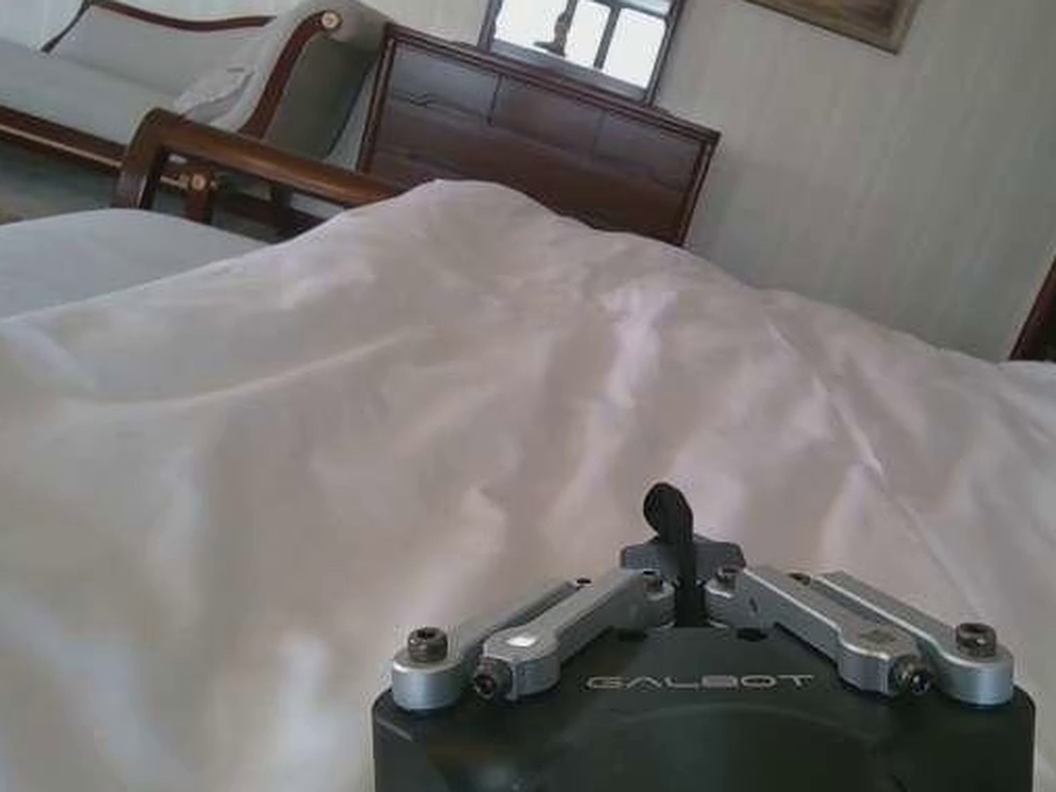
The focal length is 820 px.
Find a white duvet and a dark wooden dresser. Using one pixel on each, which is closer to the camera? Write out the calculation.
White duvet: pixel (259, 463), depth ~ 31.1 cm
Dark wooden dresser: pixel (611, 161), depth ~ 280.7 cm
Depths: 31.1 < 280.7
Closer to the camera: white duvet
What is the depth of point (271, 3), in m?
3.084
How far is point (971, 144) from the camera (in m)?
3.319
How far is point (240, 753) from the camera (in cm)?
20.0
